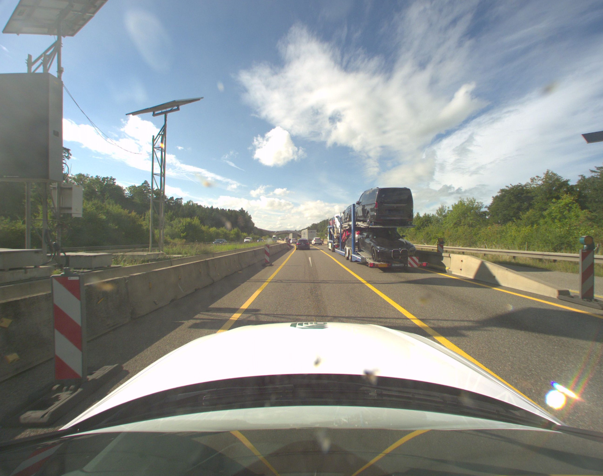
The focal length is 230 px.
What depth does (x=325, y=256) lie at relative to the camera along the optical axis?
18.7 meters

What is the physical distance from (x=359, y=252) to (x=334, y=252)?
1051 cm

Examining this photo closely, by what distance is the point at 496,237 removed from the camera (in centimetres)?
2961

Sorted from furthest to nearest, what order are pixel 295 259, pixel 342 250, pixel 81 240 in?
pixel 81 240, pixel 342 250, pixel 295 259

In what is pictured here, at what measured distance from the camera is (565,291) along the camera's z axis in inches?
236

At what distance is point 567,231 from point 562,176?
212ft

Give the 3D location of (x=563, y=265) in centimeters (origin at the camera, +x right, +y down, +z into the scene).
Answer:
(1109, 122, 970)

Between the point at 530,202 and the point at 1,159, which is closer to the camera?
the point at 1,159

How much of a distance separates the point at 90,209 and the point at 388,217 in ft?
116

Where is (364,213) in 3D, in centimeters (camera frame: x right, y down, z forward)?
(342, -136, 1319)

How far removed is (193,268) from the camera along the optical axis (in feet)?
23.2

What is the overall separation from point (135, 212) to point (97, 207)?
429 centimetres

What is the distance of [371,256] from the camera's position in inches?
450

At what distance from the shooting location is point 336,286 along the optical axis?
7.08 m

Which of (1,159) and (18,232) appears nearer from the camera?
(1,159)

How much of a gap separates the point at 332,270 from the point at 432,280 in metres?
4.23

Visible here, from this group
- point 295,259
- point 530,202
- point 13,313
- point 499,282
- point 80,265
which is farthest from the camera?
point 530,202

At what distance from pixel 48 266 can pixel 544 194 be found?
9208cm

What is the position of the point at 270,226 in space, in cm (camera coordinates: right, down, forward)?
(-202, -56, 1294)

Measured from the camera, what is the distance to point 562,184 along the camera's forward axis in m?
61.9

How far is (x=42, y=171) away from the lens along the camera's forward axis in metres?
4.42

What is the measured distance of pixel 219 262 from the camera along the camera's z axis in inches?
349

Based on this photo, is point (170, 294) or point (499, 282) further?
point (499, 282)
